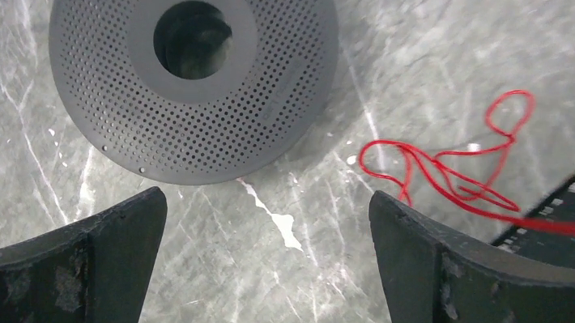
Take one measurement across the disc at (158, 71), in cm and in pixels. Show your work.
Actual span ≈ 19.3 cm
Opposite edges: (53, 71), (334, 71)
Span in the image = 334 - 53 = 281 px
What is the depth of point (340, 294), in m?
0.31
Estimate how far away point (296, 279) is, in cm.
30.6
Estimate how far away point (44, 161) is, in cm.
30.7
